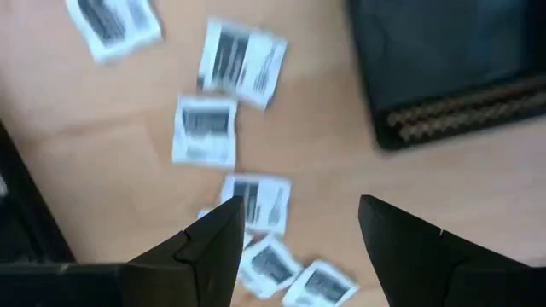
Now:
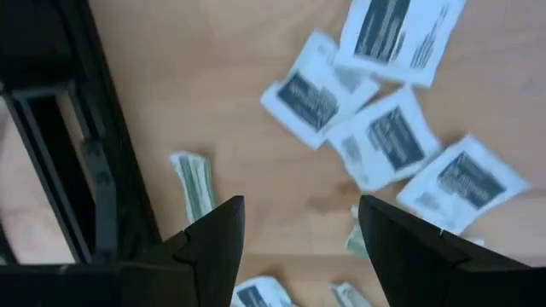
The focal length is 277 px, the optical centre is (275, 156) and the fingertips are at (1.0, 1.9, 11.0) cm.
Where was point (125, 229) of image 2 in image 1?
out of view
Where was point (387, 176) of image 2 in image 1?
[273, 288]
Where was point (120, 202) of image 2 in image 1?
out of view
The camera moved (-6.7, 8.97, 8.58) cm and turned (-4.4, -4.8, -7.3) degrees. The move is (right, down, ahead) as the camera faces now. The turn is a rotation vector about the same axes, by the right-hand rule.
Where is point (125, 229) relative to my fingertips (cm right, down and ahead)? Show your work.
Match in image 1: out of view, so can't triangulate
Depth ≈ 19.8 cm
Right of the camera = (x − centre x) × depth / focal length = (125 − 275) × 19.8 / 277 = -10.7 cm
Down from the camera = (y − centre y) × depth / focal length = (229 − 156) × 19.8 / 277 = 5.2 cm
From the fingertips = (right, down, depth) − fingertips = (-10.7, 5.2, 19.8) − (1.0, 1.9, 11.0) = (-11.7, 3.3, 8.8) cm
Between the fingers? no
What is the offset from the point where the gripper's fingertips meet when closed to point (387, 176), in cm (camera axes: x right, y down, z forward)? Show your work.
Match in image 1: (273, 288)
Lens distortion: small
Without the rotation = (273, 288) rotated by (4.4, 4.8, 7.3) degrees = (281, 263)
Parallax in x = 281 − 387 = -106 px
Pixels from centre = 281 − 275 = 6 px
Depth = (focal length × move right − pixels from centre × move ahead) / parallax = (277 × (-6.7) − 6 × 8.58) / (-106) = (-1855.9 − 51.48) / (-106) = -1907.38 / (-106) = 18.0 cm
Right of the camera = (x − centre x) × depth / focal length = (387 − 275) × 18.0 / 277 = 7.3 cm
Down from the camera = (y − centre y) × depth / focal length = (176 − 156) × 18.0 / 277 = 1.3 cm
From the fingertips = (right, down, depth) − fingertips = (7.3, 1.3, 18.0) − (1.0, 1.9, 11.0) = (6.3, -0.6, 7.0) cm
Between the fingers? no
